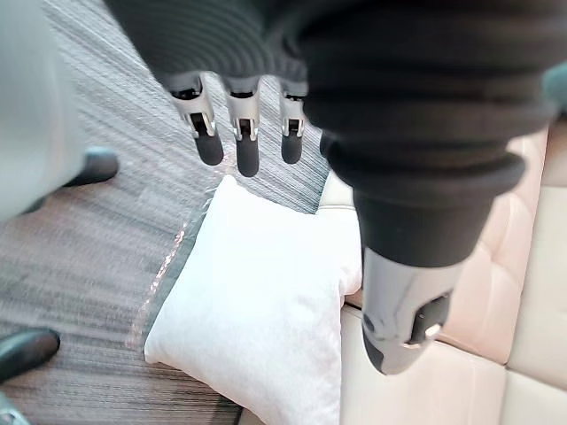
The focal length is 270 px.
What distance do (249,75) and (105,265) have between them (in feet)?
1.82

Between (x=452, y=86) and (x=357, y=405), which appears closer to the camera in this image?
(x=452, y=86)

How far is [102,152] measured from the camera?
509mm

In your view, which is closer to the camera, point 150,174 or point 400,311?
point 400,311

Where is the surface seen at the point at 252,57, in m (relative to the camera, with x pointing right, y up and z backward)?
(-0.010, 0.041, -0.068)

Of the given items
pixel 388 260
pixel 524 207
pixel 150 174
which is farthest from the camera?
pixel 524 207

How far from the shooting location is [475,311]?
0.52 meters

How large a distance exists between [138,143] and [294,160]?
50.1 centimetres

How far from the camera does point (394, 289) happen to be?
0.08 metres

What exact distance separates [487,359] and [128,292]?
75.2 cm

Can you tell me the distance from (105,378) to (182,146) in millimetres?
477

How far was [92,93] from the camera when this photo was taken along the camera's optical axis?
20.06 inches

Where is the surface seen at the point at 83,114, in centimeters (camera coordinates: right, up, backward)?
(-38.3, 19.4, -49.9)

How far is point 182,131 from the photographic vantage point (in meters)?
0.59

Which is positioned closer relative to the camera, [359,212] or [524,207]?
[359,212]

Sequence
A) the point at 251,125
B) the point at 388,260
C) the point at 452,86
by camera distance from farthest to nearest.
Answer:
the point at 251,125, the point at 388,260, the point at 452,86

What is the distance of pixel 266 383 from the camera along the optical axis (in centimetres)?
39.2

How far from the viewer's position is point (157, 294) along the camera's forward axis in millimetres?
545

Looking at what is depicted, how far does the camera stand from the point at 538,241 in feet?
2.65

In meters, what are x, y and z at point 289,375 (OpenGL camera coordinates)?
(-0.001, -0.222, -0.381)

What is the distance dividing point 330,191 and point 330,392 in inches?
20.96

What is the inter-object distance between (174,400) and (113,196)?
1.432 ft

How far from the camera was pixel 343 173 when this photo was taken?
6.6 cm
